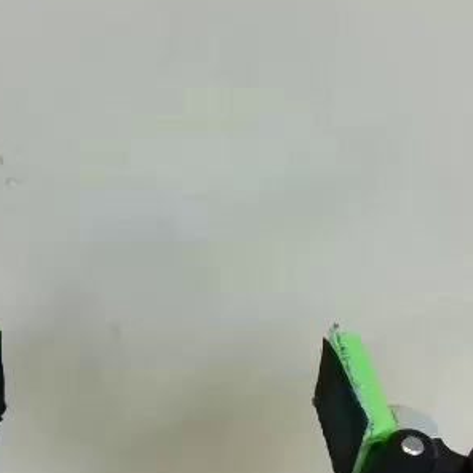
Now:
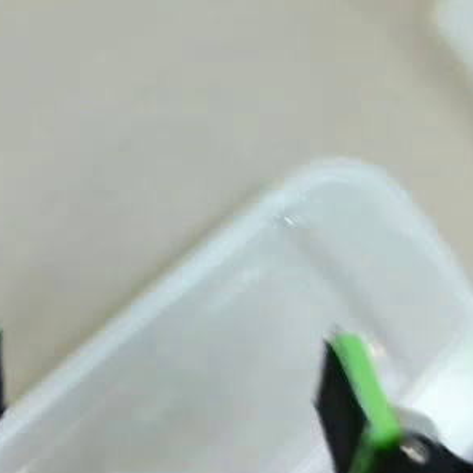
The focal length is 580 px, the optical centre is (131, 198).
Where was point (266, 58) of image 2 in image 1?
out of view
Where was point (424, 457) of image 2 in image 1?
on the gripper
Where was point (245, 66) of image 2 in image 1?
out of view
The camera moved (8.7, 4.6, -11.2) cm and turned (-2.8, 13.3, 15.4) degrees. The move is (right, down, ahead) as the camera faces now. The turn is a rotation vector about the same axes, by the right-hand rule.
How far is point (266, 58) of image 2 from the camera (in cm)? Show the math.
Same point in image 1: out of view, so can't triangulate
Depth ≈ 36.6 cm
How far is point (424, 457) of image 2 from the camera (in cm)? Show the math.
Same point in image 1: it moves with the camera, so can't triangulate
Depth ≈ 9.1 cm
